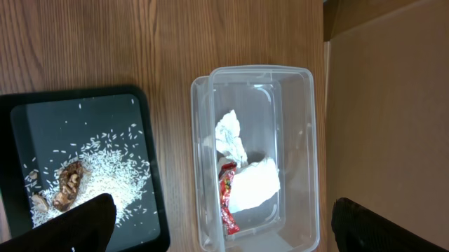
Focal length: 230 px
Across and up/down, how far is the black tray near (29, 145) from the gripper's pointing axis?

left 27.2 cm / down 8.9 cm

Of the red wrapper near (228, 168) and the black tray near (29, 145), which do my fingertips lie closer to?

the red wrapper

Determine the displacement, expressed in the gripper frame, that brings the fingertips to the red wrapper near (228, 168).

right 0.5 cm / down 15.7 cm / forward 24.0 cm

